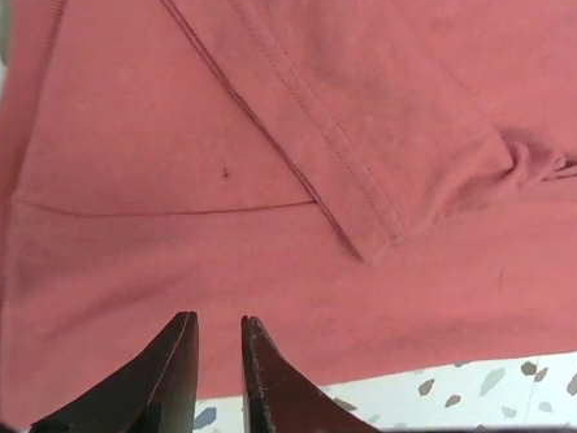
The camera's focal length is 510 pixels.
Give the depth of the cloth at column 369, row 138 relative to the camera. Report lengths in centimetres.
20.4 cm
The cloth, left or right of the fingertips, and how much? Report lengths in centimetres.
right by 5.9 cm
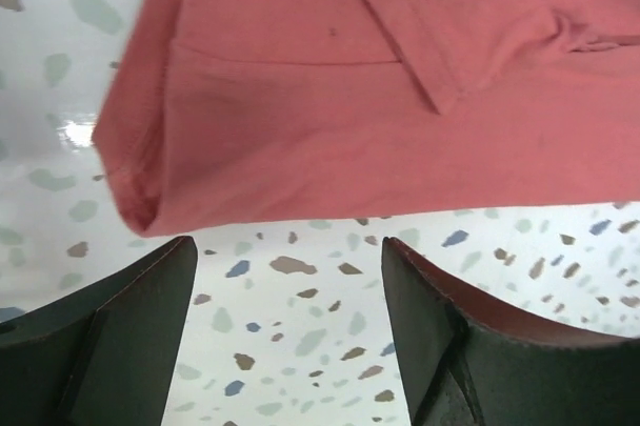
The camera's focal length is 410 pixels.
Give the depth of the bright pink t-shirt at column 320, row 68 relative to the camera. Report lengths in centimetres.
20.4 cm
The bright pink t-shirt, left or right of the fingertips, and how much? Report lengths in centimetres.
right by 1.4 cm
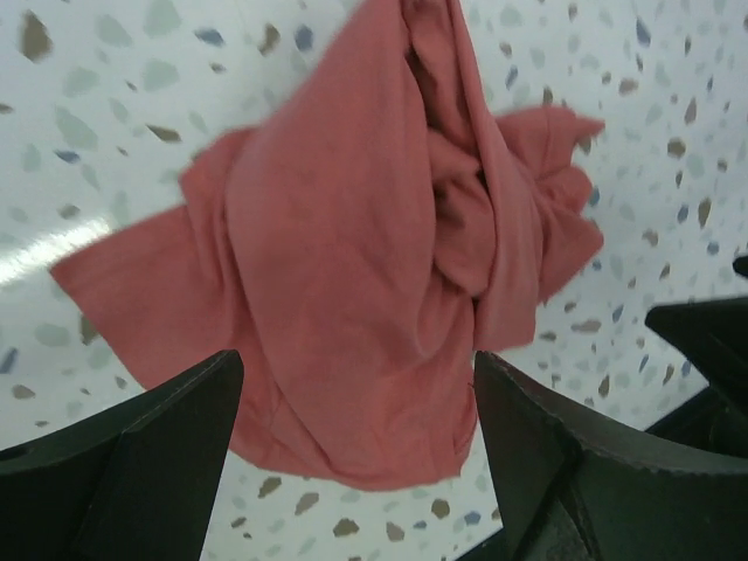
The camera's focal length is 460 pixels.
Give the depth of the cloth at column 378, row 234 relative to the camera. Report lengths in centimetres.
22.9 cm
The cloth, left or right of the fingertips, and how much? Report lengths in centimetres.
right by 0.7 cm
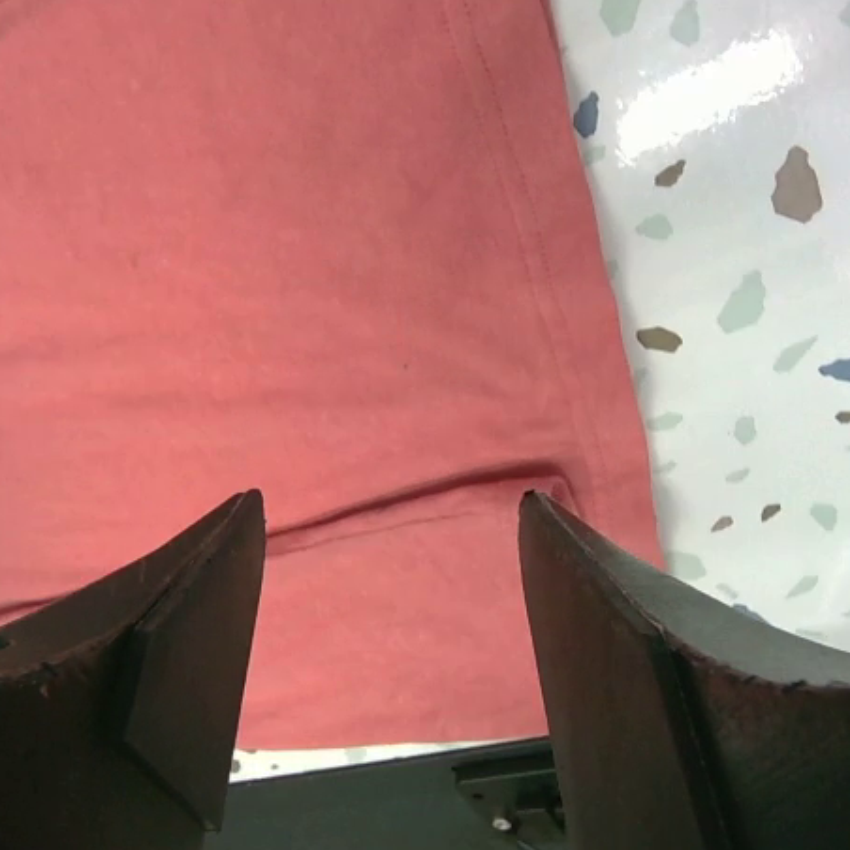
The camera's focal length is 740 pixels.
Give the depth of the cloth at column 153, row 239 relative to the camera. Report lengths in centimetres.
23.6 cm
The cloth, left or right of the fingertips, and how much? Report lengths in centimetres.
left by 7.7 cm
